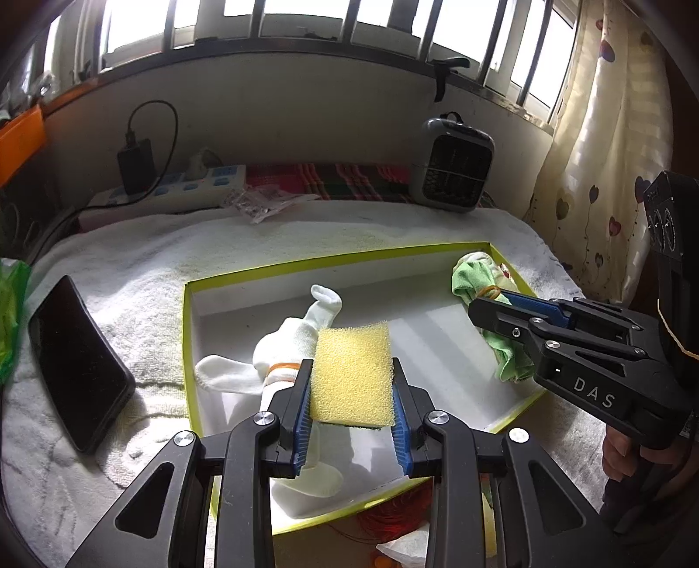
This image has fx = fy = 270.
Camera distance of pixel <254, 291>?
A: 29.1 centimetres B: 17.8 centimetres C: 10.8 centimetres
B
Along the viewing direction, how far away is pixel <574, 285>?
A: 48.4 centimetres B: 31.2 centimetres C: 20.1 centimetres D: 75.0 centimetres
B
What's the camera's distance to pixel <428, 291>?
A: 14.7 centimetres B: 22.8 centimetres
B
